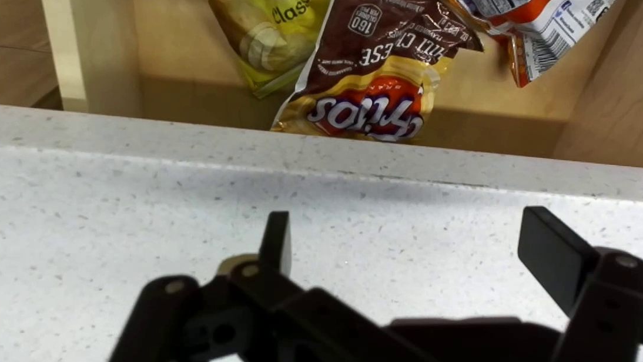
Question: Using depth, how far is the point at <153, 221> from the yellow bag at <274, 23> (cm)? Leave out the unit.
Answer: 13.7

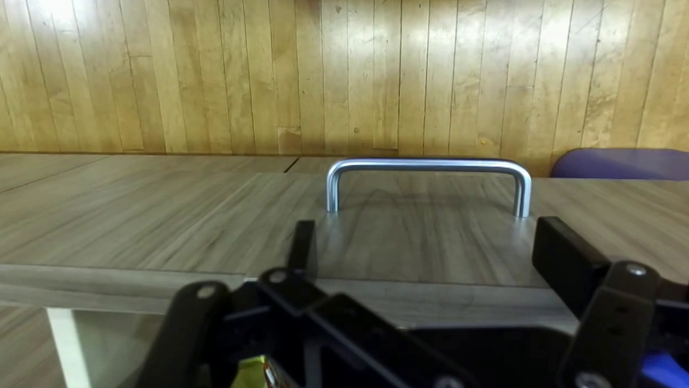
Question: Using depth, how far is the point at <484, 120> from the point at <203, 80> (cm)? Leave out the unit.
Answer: 65.3

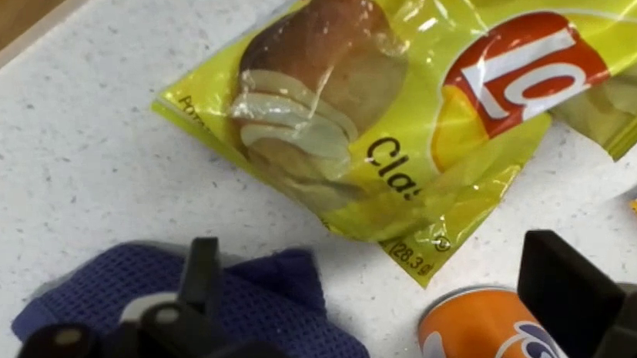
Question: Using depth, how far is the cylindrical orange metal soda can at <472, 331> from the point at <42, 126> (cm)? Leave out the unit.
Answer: 19.4

